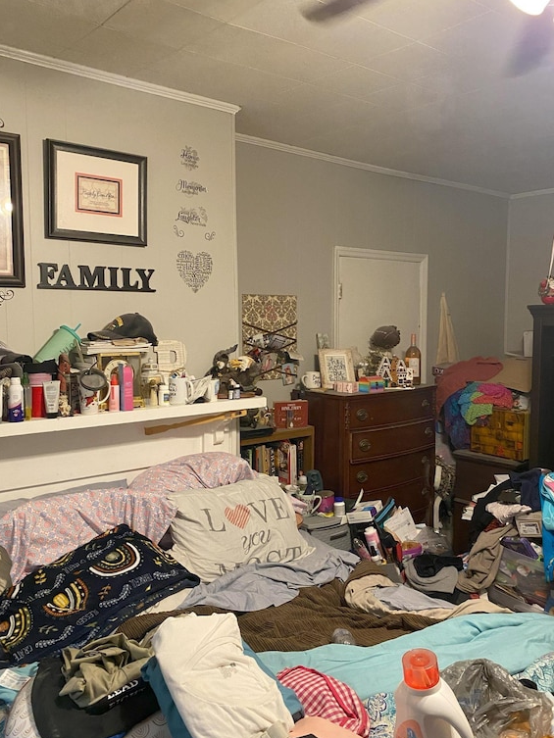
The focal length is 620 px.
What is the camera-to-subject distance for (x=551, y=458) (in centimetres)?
407

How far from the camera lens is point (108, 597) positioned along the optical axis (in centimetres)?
212

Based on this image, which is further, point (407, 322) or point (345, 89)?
point (407, 322)

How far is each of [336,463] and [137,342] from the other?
5.29 ft

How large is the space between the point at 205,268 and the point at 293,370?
1161mm

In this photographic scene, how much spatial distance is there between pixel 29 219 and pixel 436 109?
1974 mm

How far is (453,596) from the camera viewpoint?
9.26 feet

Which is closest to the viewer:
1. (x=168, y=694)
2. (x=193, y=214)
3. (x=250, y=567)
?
(x=168, y=694)

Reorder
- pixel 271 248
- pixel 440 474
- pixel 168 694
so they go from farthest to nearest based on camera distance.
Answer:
1. pixel 440 474
2. pixel 271 248
3. pixel 168 694

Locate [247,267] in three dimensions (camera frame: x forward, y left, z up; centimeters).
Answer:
(376, 18, 61)

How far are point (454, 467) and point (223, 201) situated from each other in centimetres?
271

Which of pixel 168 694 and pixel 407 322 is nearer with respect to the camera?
pixel 168 694

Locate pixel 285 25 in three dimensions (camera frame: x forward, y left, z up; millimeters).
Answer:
(2181, -31, 1199)

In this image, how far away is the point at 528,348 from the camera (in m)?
4.89

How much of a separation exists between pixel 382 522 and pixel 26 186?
244 centimetres

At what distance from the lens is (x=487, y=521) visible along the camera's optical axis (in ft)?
10.3

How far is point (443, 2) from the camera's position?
1.98m

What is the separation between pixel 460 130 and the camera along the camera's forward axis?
3437 mm

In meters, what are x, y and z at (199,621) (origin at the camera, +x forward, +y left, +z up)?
(1.47, 0.18, -0.59)

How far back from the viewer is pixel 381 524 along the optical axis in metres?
3.45

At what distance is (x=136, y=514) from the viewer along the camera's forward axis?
8.11 ft

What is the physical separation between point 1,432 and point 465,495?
10.4 feet

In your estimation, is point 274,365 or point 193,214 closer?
point 193,214
